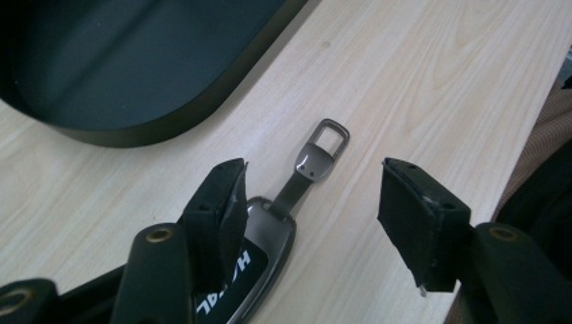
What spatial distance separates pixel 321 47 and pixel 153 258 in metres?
0.185

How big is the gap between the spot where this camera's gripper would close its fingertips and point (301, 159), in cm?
6.0

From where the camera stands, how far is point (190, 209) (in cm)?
7.2

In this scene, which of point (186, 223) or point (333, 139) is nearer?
point (186, 223)

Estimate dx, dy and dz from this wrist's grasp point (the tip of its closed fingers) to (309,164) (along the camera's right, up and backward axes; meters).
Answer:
(0.004, 0.006, -0.059)

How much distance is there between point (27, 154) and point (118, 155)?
51mm

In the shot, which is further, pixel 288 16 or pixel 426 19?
pixel 426 19

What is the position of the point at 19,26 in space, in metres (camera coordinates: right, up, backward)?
(-0.173, 0.088, -0.189)

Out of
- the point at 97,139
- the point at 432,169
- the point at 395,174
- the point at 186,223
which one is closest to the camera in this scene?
the point at 186,223

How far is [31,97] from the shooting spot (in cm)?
17.9

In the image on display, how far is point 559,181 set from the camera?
0.794ft

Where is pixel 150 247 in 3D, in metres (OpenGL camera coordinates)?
(-0.029, -0.019, -0.063)

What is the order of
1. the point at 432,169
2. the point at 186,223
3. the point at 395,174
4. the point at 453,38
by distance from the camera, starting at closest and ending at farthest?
the point at 186,223, the point at 395,174, the point at 432,169, the point at 453,38

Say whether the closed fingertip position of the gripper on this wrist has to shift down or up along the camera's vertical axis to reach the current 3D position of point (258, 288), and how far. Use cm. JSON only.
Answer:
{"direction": "down", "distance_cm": 5.5}

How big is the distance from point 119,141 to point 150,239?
12.1 centimetres

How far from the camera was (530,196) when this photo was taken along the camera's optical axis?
239 mm

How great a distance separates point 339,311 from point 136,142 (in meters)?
0.149

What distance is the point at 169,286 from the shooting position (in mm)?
53

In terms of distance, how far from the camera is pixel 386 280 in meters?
0.167

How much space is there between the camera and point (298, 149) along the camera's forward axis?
0.607ft

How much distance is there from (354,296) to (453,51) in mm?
185

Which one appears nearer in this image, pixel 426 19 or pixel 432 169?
pixel 432 169

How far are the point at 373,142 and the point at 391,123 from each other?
0.77 inches

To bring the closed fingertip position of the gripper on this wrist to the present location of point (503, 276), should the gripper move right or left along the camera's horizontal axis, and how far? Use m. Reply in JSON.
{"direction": "right", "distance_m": 0.032}

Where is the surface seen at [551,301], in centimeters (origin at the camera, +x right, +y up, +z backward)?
(4.5, -2.3, -4.9)

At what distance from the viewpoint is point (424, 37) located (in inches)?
8.46

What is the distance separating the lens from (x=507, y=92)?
207 mm
